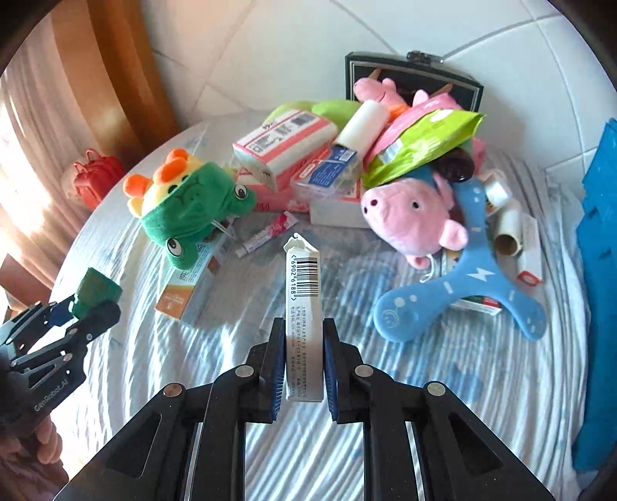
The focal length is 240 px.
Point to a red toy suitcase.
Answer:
[96, 179]

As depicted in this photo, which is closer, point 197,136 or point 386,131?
point 386,131

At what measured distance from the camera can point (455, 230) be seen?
8.69 inches

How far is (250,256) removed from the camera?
0.982 feet

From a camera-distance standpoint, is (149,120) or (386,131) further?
(149,120)

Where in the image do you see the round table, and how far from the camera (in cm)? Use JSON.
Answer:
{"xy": [443, 363], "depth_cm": 20.1}

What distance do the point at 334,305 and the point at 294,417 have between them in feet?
0.414

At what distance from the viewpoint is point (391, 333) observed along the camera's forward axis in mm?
203

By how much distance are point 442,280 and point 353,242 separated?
0.123 meters

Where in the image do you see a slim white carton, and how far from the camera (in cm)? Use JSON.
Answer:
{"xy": [304, 308], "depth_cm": 10.6}

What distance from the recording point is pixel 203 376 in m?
0.218

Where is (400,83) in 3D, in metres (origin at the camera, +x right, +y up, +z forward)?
(0.188, 0.347, 0.336)

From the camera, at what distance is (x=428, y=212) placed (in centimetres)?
22.4

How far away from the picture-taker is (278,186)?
0.285 meters

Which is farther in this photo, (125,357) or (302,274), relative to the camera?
(125,357)

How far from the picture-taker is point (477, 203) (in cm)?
24.8

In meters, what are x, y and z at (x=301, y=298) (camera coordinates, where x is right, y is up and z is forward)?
(-0.001, -0.017, 0.109)

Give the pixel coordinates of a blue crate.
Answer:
(602, 270)

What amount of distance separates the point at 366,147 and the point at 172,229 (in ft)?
0.833

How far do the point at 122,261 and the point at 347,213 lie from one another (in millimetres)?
366

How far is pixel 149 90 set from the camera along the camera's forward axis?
1.566 ft
